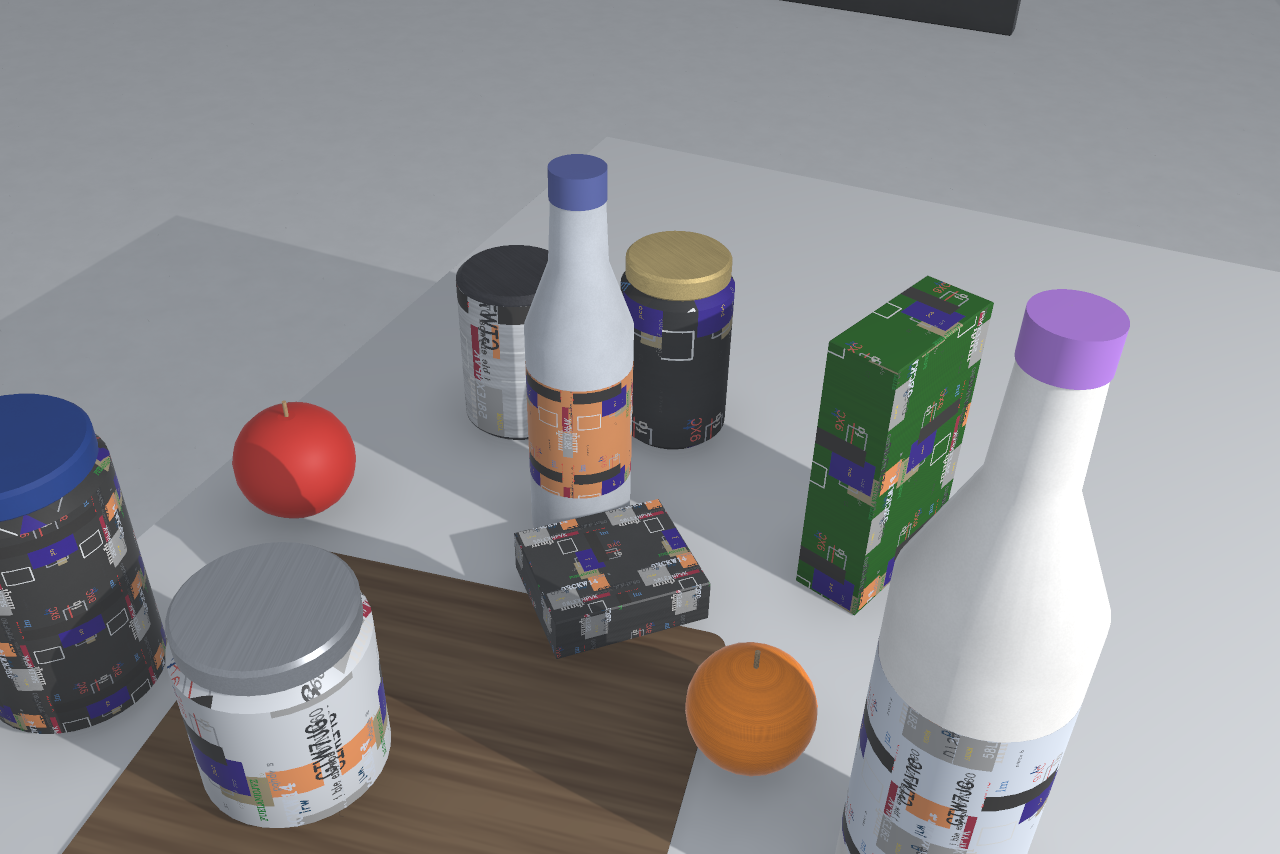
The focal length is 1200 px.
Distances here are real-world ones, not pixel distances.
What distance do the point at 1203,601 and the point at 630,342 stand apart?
362mm

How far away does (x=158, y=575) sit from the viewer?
2.254 ft

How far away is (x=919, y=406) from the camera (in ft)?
2.009

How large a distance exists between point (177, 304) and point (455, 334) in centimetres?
145.3

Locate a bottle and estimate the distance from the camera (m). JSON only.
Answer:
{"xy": [994, 614], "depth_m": 0.394}

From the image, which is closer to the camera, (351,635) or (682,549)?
(351,635)

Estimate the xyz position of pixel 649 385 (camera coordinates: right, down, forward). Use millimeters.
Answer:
(6, -26, 759)

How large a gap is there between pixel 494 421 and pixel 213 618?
0.297 metres

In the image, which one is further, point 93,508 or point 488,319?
point 488,319

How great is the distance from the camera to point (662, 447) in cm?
78.6

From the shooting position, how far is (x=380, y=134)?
109.65 inches

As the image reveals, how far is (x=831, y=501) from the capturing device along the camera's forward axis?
645 millimetres

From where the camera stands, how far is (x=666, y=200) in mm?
1086

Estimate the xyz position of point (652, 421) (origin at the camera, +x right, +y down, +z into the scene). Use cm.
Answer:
(0.8, -0.4, 77.4)

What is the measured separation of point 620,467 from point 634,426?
3.93 inches

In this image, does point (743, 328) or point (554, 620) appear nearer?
point (554, 620)

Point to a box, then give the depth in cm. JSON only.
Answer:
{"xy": [888, 435], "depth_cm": 59.8}

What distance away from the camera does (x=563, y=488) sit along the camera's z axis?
26.96 inches

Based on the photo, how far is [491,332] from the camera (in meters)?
0.744
